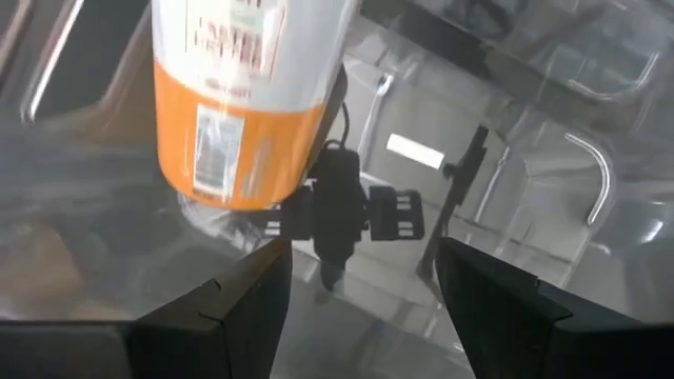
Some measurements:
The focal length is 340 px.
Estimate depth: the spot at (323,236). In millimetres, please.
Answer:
200 mm.
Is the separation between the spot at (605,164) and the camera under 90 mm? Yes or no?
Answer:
No.
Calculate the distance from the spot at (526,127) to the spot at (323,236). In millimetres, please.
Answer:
135 mm.
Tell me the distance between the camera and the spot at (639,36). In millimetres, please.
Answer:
199 mm.
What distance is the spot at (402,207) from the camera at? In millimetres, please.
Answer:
201 mm.
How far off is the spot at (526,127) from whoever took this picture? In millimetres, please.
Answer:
200 mm.
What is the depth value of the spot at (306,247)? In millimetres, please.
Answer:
201 mm.
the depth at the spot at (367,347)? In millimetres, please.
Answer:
205 mm.
